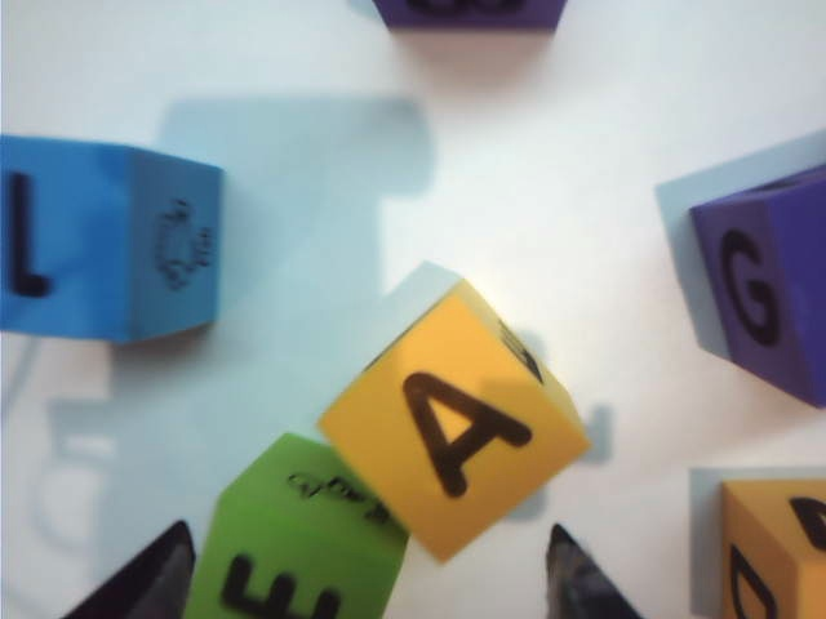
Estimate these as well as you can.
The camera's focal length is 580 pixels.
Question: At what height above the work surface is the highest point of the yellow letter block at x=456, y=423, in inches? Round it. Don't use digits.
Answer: two inches

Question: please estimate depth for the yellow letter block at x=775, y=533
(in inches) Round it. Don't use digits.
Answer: six inches

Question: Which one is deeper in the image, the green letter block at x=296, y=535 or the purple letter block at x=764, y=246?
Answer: the green letter block

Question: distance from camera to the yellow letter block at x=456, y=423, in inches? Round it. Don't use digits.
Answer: six inches

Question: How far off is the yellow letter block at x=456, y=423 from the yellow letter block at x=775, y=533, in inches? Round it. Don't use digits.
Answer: four inches

